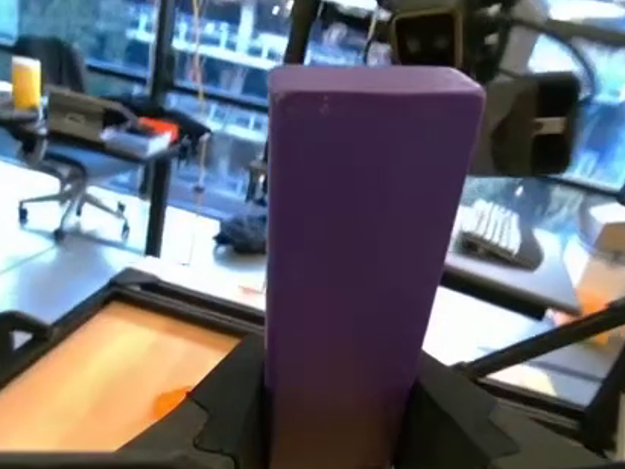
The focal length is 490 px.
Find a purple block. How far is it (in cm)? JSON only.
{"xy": [373, 125], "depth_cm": 6.3}
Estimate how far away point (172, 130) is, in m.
2.111
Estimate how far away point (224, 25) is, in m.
3.238
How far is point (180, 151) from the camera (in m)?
2.164
